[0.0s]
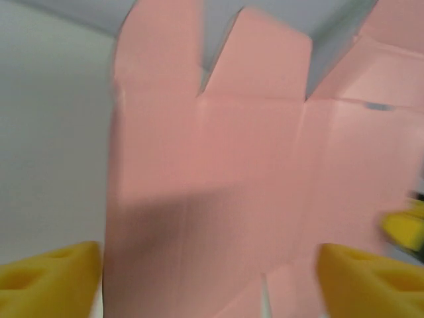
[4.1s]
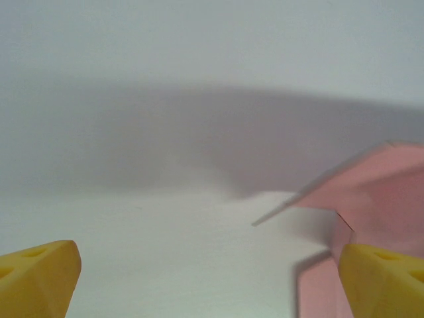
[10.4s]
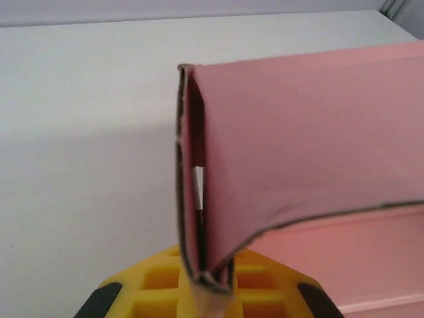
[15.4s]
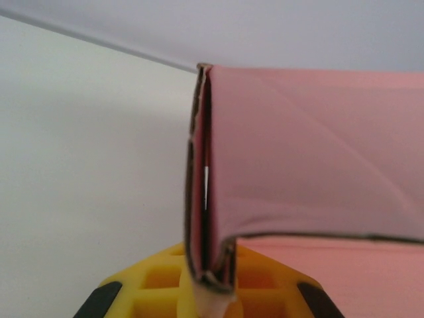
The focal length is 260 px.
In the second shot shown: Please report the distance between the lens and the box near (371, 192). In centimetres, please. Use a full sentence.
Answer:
The box near (371, 192) lies at roughly 25.8cm from the camera.
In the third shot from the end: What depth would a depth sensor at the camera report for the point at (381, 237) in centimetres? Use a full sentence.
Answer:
The image puts the point at (381, 237) at a depth of 25.3cm.
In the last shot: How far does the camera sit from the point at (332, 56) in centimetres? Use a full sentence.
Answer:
From where the picture was taken, the point at (332, 56) is about 48.8cm away.
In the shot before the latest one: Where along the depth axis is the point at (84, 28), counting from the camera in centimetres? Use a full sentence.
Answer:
The point at (84, 28) sits 36.0cm from the camera.
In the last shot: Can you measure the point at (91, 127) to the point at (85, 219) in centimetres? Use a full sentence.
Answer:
A string stretched from the point at (91, 127) to the point at (85, 219) would measure 11.5cm.
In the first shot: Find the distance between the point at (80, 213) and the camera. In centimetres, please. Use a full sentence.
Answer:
Looking through the camera, the point at (80, 213) is about 30.0cm away.
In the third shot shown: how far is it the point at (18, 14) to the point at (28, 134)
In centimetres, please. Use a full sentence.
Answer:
The straight-line distance between the point at (18, 14) and the point at (28, 134) is 22.1cm.
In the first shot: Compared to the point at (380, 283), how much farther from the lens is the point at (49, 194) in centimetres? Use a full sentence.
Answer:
Taking the point at (380, 283) as the reference, the point at (49, 194) is farther away by 22.5cm.
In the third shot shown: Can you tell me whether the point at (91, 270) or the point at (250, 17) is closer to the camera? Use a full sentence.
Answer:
Looking at the point at (91, 270) and the point at (250, 17), the camera sits closer to the point at (91, 270).
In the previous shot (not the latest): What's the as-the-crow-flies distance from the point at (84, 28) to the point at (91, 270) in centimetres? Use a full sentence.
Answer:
The direct distance between the point at (84, 28) and the point at (91, 270) works out to 32.7cm.
